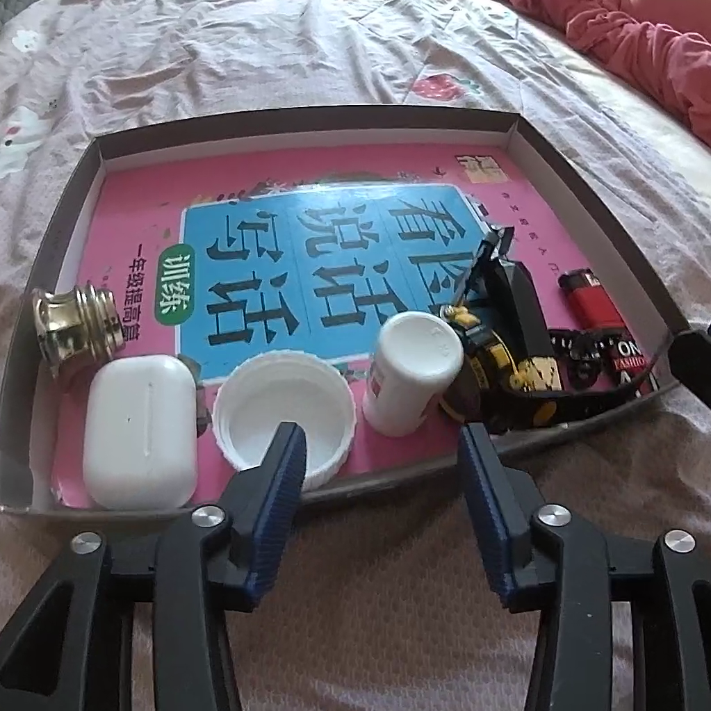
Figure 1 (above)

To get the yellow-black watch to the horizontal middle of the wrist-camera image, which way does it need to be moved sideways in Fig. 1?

left

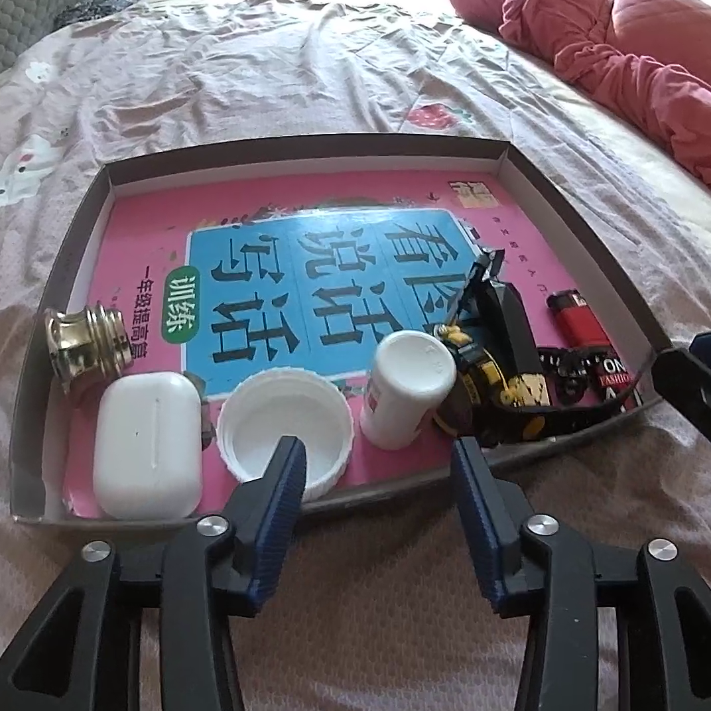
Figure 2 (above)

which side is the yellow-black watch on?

right

